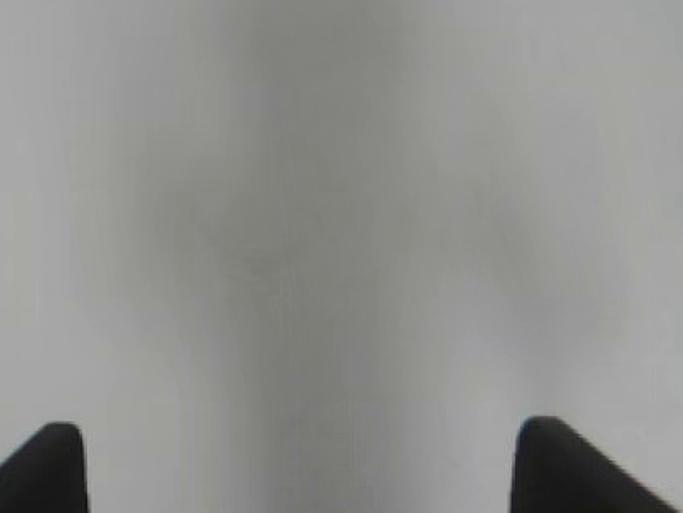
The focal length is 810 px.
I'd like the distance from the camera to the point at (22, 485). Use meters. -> The point at (22, 485) sits 0.095 meters from the camera.
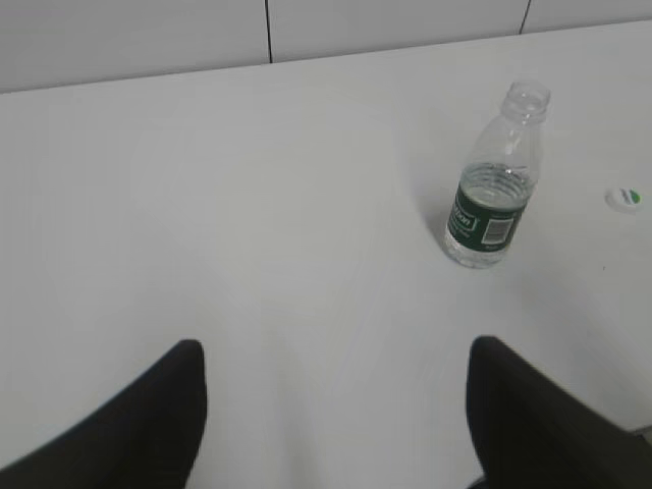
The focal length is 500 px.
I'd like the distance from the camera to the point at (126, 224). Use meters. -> The point at (126, 224) sits 0.499 meters from the camera.
